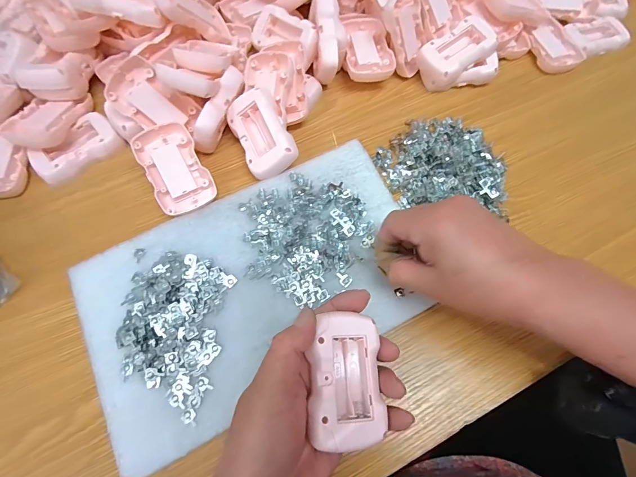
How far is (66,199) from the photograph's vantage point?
336 millimetres

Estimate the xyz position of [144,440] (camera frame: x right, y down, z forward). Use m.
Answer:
(-0.130, 0.151, 0.253)

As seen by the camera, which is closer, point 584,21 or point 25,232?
point 25,232

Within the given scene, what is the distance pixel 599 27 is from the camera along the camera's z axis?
0.458 metres

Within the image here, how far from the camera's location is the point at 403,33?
1.264ft

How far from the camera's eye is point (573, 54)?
1.410 ft

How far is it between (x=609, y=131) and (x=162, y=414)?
570 millimetres

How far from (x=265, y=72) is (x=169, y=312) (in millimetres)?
258

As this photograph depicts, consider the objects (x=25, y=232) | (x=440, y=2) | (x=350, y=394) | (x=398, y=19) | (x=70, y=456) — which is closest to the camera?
(x=350, y=394)

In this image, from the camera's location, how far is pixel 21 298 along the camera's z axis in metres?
0.306

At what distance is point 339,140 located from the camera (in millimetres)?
381

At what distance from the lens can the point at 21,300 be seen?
30.6 centimetres

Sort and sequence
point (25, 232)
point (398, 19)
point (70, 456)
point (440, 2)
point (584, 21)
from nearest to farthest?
point (70, 456) < point (25, 232) < point (398, 19) < point (440, 2) < point (584, 21)

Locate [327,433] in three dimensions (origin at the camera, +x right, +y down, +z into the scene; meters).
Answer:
(0.006, 0.121, 0.208)

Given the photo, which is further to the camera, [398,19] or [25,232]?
[398,19]

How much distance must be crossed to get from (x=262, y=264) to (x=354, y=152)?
15.6cm

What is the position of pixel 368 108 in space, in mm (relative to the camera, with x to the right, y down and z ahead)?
(60, -155, 401)

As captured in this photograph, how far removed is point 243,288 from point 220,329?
3.9 centimetres

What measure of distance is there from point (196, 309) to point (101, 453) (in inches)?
5.02

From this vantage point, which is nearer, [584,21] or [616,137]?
[616,137]

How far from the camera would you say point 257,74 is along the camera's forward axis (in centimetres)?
35.8

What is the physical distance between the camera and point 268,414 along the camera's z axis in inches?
7.41

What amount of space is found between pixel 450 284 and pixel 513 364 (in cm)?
12.7
